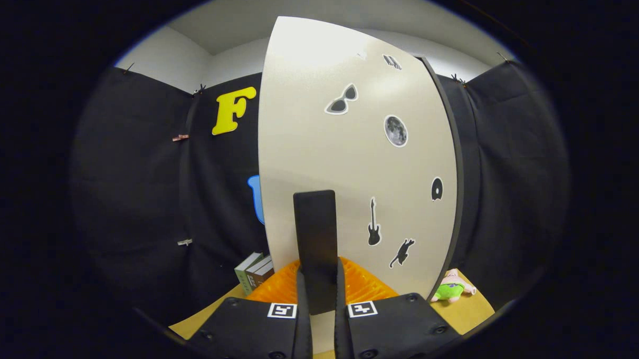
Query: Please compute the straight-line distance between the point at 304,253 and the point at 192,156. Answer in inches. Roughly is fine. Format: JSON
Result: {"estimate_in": 45}
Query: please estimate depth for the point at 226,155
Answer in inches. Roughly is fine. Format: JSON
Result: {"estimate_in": 35}
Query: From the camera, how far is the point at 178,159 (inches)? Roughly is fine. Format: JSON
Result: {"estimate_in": 34}
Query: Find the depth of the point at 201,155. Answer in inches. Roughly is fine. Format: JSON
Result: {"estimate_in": 35}
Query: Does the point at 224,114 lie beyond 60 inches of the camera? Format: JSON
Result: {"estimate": false}
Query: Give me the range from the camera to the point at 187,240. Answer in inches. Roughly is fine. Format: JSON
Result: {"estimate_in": 34}
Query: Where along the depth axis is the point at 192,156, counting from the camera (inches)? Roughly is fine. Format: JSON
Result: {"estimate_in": 35}
